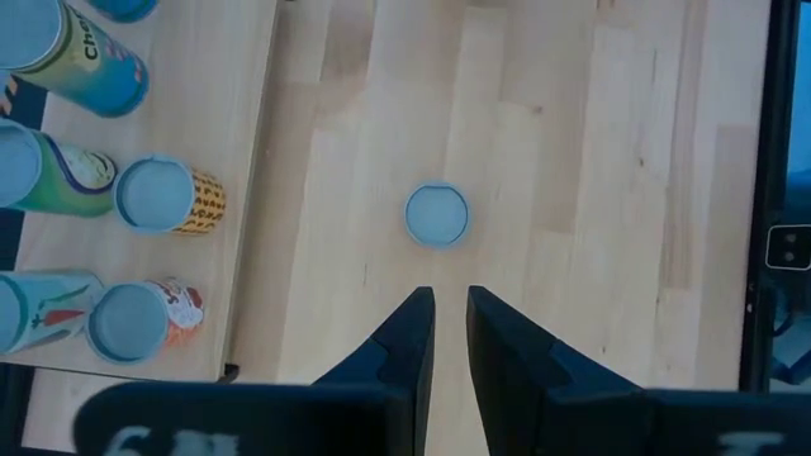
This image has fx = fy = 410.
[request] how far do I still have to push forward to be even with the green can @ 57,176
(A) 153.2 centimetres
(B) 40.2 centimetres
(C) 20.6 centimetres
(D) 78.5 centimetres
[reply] (C) 20.6 centimetres
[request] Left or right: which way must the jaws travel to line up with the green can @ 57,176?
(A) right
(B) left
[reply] (B) left
